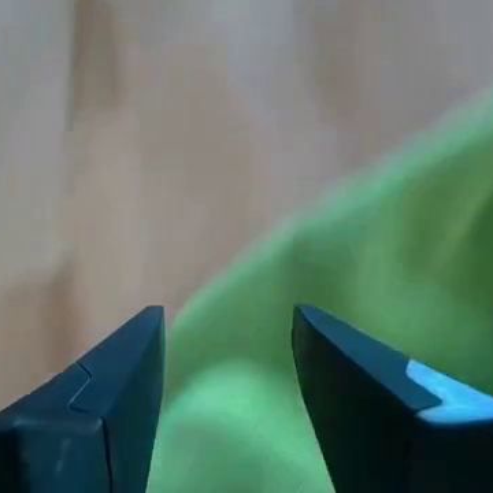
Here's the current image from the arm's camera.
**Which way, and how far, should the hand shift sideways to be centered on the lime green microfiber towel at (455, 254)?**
right: 3.0 in

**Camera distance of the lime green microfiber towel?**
5.7 in

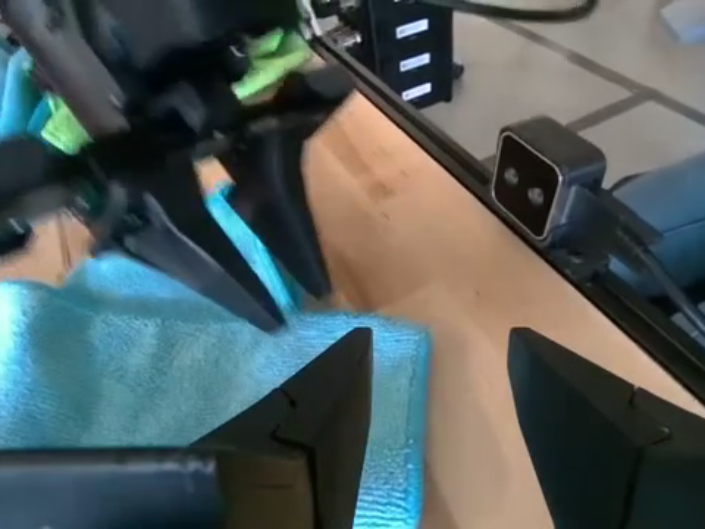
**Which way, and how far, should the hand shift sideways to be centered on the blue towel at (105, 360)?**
left: 5.5 in

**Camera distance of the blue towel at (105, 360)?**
8.0 in

